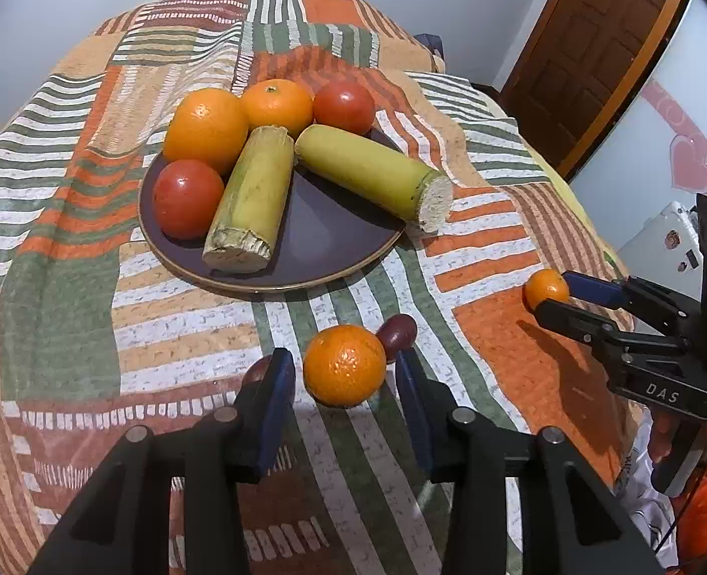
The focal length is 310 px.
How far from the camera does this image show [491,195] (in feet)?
0.77

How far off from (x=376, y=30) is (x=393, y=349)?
554 mm

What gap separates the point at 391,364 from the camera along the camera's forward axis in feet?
0.48

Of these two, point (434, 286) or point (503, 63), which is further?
point (503, 63)

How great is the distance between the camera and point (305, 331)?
15.2cm

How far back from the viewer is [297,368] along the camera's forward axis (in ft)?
0.47

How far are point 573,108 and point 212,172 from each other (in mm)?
2006

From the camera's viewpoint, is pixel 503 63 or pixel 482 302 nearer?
pixel 482 302

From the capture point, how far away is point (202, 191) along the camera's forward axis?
0.14 meters

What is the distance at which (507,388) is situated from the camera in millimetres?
143

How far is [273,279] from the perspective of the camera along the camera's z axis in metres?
0.15

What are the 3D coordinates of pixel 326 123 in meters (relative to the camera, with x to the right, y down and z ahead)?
(-0.019, -0.120, 0.203)

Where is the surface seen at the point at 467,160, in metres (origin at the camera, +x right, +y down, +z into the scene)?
(0.112, -0.123, 0.268)

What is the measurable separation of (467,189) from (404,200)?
112 mm

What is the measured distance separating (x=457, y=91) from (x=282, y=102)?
279mm

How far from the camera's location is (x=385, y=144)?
223mm

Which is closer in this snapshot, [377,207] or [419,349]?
[419,349]
